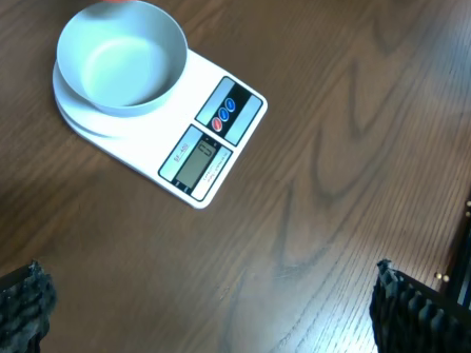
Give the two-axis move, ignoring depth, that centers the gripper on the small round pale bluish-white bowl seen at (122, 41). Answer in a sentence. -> The alignment correction needed for the small round pale bluish-white bowl seen at (122, 41) in the gripper's own frame is 10.0 cm to the left and 3.3 cm up.
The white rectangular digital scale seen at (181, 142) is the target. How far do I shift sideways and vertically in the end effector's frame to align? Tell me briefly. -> It's 3.6 cm to the left and 6.4 cm down.
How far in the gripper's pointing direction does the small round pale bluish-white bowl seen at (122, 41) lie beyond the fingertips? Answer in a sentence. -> The forward offset of the small round pale bluish-white bowl seen at (122, 41) from the gripper's fingertips along the approach axis is 31.7 cm.
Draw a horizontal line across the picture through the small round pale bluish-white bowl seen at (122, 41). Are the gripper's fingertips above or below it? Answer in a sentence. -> The gripper's fingertips appear below the small round pale bluish-white bowl seen at (122, 41) in the picture.
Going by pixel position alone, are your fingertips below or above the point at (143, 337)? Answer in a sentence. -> The fingertips appear above the point at (143, 337) in the image.
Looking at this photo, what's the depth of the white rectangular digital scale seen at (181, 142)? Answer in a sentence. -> From the look of it, the white rectangular digital scale seen at (181, 142) is 36.4 cm from the camera.
